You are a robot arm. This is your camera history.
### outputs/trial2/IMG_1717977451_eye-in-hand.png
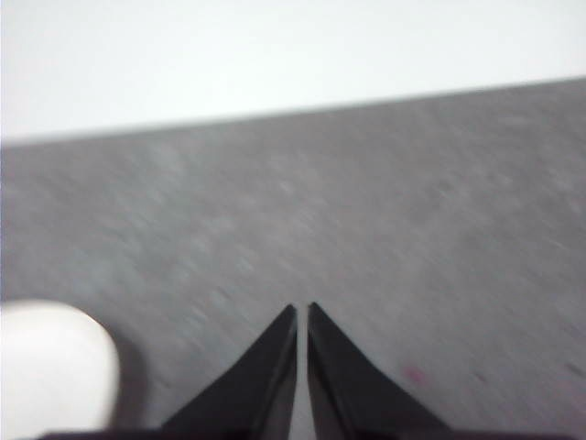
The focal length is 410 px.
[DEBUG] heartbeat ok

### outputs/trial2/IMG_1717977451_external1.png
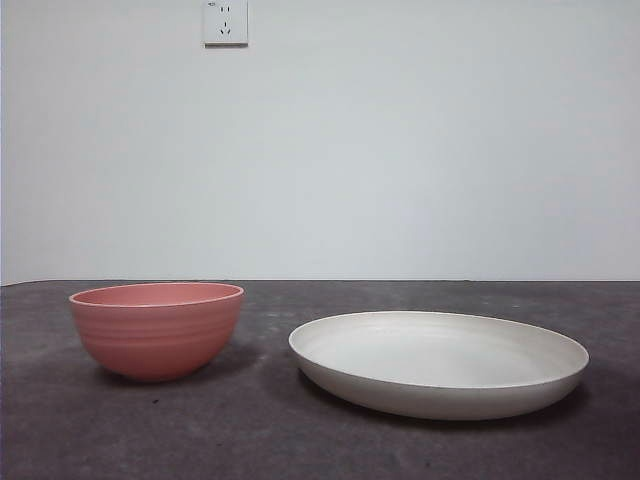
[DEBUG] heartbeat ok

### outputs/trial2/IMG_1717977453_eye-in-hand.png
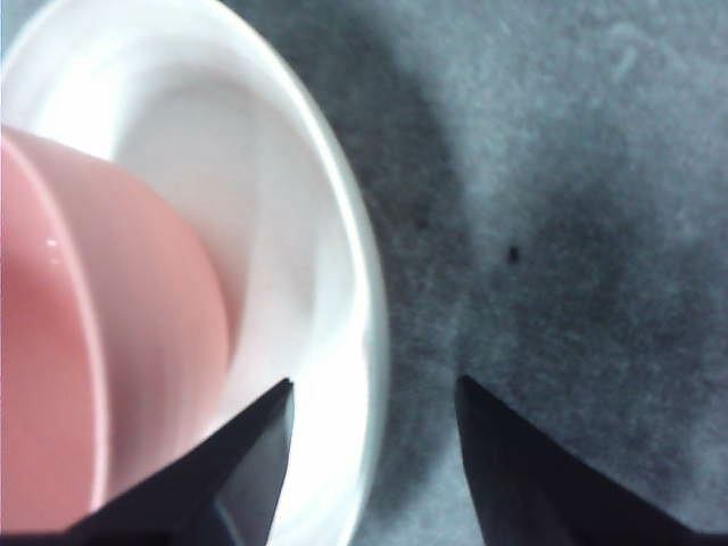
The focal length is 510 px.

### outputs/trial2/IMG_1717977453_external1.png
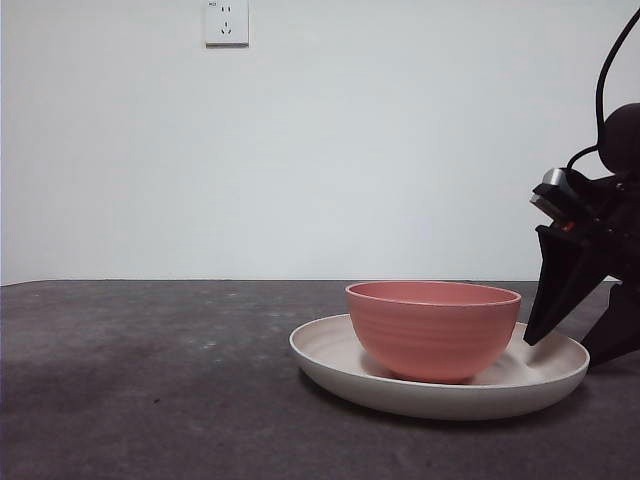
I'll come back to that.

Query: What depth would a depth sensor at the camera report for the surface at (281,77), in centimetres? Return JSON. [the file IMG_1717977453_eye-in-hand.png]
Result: {"estimate_cm": 12.3}
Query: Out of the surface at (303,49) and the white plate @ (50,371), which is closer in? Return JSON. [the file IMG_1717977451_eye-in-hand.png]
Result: {"estimate": "white plate @ (50,371)"}
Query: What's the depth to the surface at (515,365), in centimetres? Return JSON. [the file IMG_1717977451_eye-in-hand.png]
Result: {"estimate_cm": 24.5}
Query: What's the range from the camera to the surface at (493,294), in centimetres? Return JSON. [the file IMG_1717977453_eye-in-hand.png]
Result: {"estimate_cm": 12.0}
